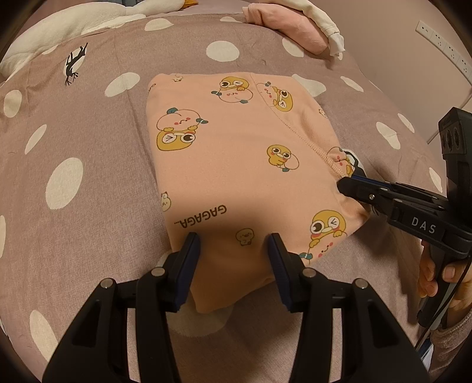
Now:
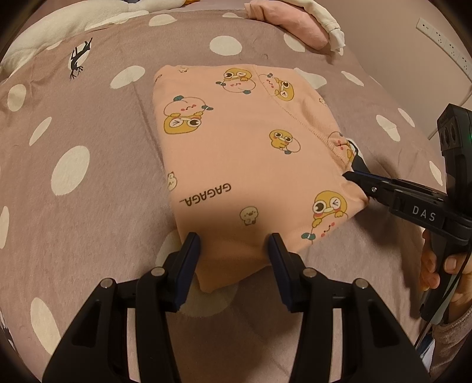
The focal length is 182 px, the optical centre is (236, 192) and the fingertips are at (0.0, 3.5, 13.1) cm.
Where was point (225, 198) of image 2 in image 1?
[220, 219]
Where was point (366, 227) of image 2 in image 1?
[365, 242]
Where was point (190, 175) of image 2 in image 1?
[184, 195]
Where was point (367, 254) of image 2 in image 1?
[365, 270]
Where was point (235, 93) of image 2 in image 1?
[231, 103]
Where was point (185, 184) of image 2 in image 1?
[179, 204]
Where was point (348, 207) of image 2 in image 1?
[347, 226]
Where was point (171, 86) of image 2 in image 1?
[164, 97]
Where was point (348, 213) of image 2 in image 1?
[347, 232]
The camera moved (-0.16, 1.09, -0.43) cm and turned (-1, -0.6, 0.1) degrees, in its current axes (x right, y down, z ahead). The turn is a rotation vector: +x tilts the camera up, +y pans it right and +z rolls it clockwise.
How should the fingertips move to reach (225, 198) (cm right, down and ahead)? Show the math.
Match in image 1: (220, 219)
Lens distortion: small
Corrected for the turn = (220, 219) rotated by (1, 0.6, -0.1) degrees = (222, 216)
Disparity in y = 216 - 198 = 18 px
Pixels from centre = 216 - 192 = 24 px
Depth = (focal length * move down - pixels from centre * move ahead) / disparity = (182 * 1.09 - 24 * (-0.43)) / 18 = (198.38 - (-10.32)) / 18 = 208.7 / 18 = 11.6 cm
Right of the camera = (x - centre x) * depth / focal length = (225 - 236) * 11.6 / 182 = -0.7 cm
Down from the camera = (y - centre y) * depth / focal length = (198 - 192) * 11.6 / 182 = 0.4 cm
Offset = (right, down, depth) - fingertips = (-0.7, 0.4, 11.6) - (0.0, 3.5, 13.1) = (-0.7, -3.1, -1.5) cm
Would closing now pinch that exact spot? no
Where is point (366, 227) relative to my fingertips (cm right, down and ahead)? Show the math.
Match in image 1: (365, 242)
Lens distortion: too large to triangulate
Depth by eye ~ 13.8 cm
Right of the camera ~ 12.4 cm
Down from the camera ~ 3.3 cm
Offset = (right, down, depth) - fingertips = (12.4, 3.3, 13.8) - (0.0, 3.5, 13.1) = (12.4, -0.2, 0.7) cm
Would closing now pinch that exact spot? no
